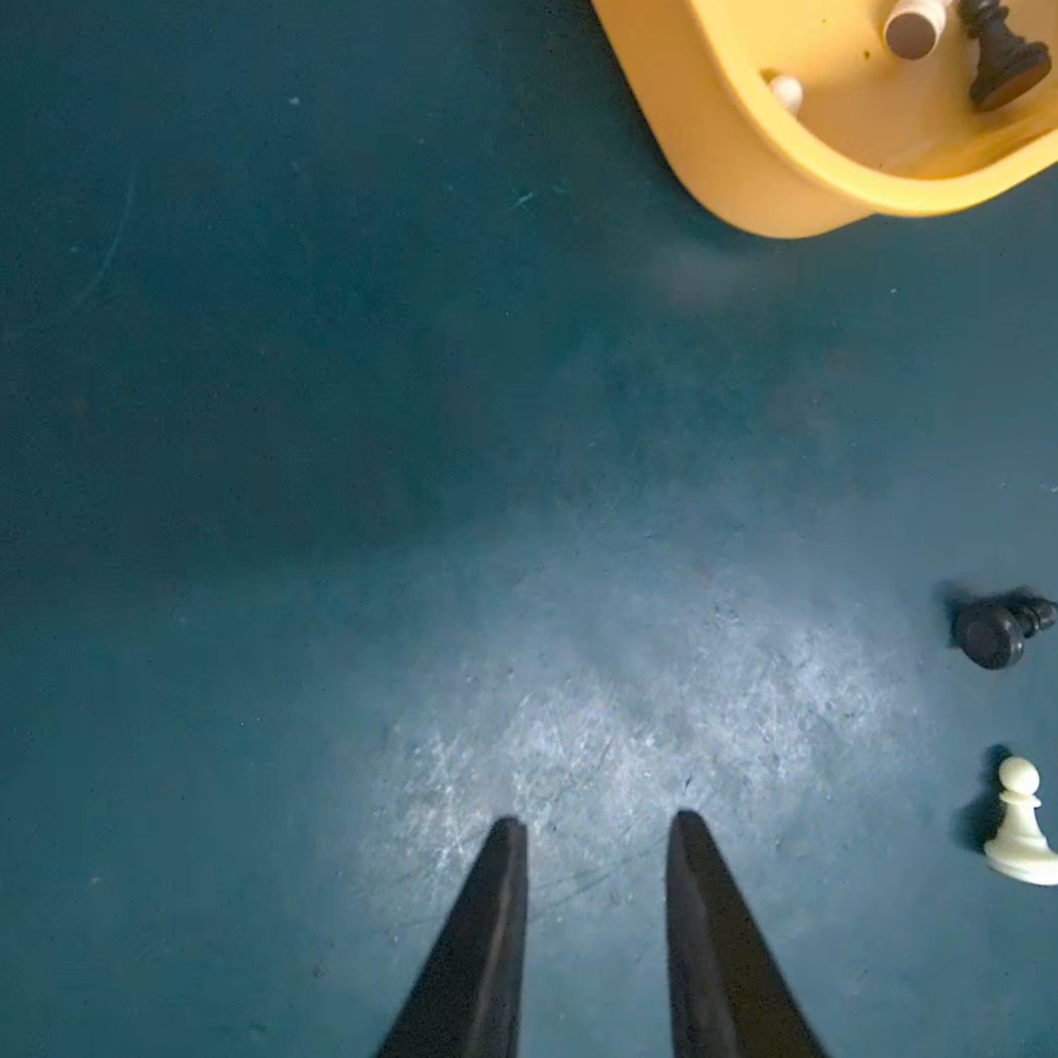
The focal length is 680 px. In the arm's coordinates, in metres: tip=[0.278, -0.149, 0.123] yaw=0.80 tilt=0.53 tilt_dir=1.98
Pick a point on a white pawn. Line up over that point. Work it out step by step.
White pawn: pixel (1021, 856)
Spot straight below the gripper: (513, 673)
Offset right in the image ≈ 0.174 m
Offset up in the image ≈ -0.068 m
Image right, in the arm's axes = (cos(yaw), sin(yaw)) = (cos(0.80), sin(0.80)) = (0.697, 0.717)
Image up, in the arm's axes = (-sin(yaw), cos(yaw)) = (-0.717, 0.697)
Move = offset right × image right + offset up × image up = 0.174 × (0.697, 0.717) + (-0.068) × (-0.717, 0.697) = (0.170, 0.077) m
Goal = tip + move = (0.278, -0.149) + (0.170, 0.077) = (0.448, -0.072) m
Length of the move = √(0.170² + 0.077²) = 0.187 m
Lined up before moving (within 0.02 m)? 0.187 ≥ 0.02, so no
